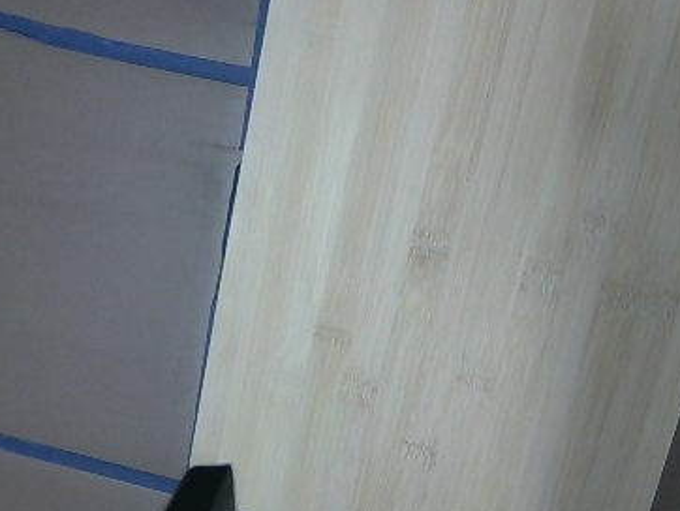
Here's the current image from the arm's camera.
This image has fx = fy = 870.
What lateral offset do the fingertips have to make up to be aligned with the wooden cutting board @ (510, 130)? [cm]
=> 2.6 centimetres to the right, approximately.
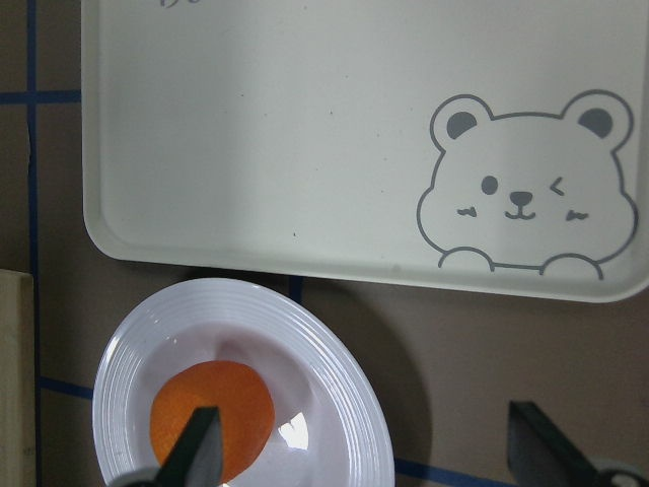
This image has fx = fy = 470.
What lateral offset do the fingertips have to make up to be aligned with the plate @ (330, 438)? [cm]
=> 1.0 centimetres to the left, approximately.
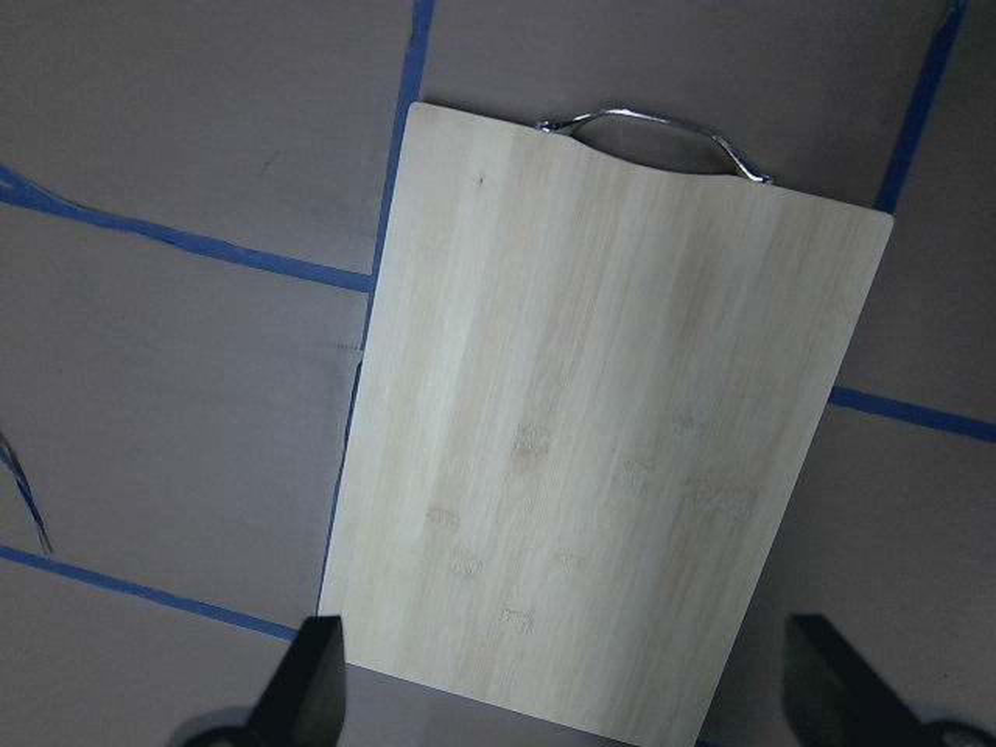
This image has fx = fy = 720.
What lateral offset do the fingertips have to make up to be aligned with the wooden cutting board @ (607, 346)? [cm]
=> 4.1 centimetres to the right, approximately.
